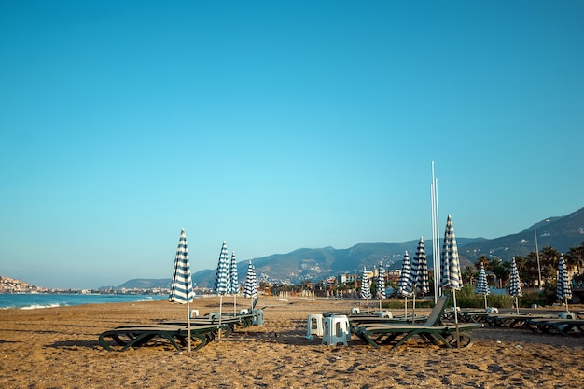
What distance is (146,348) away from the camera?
10.4 metres

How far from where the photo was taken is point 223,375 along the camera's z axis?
24.0ft

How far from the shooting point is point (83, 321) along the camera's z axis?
20.1 meters

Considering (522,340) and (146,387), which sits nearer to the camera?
(146,387)

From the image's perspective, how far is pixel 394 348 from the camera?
1003cm

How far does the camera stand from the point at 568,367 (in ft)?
25.7

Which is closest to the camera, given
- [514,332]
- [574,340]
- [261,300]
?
[574,340]

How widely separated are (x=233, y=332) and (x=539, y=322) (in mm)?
8741

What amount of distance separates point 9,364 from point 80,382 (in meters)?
2.64

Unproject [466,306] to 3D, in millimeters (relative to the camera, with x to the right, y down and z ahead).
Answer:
(11594, 7420, 31766)

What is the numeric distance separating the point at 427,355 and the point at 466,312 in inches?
348

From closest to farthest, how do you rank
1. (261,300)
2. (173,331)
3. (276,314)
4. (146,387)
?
(146,387), (173,331), (276,314), (261,300)

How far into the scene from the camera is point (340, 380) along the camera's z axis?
692 cm

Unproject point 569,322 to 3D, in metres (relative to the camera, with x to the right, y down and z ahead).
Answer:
(7.42, 3.42, 12.81)

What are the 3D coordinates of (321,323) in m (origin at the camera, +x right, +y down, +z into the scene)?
(0.78, 3.43, 12.77)

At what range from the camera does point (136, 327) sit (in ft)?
32.8

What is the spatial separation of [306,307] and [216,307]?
766cm

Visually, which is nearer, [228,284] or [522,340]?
[522,340]

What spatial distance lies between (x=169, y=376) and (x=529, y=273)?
239 feet

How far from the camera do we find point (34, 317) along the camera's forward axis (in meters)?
25.3

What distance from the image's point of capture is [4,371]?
26.0 ft

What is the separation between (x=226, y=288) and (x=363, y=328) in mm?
4912

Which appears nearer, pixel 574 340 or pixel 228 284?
pixel 574 340
